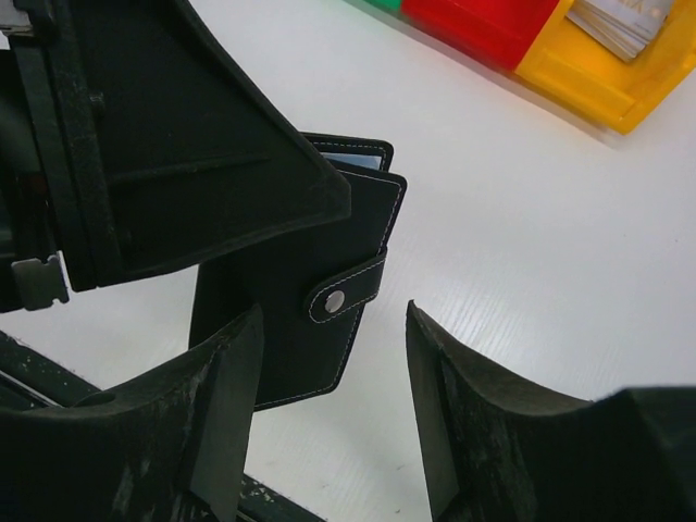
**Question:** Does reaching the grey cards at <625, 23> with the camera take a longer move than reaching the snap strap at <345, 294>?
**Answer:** Yes

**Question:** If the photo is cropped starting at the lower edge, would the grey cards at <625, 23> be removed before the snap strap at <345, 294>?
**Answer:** No

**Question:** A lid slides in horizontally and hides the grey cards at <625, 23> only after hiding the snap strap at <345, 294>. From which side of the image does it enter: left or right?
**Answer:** Left

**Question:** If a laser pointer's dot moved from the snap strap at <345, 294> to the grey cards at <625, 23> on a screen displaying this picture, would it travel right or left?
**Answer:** Right

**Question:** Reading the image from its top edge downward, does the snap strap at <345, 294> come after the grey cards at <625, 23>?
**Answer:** Yes

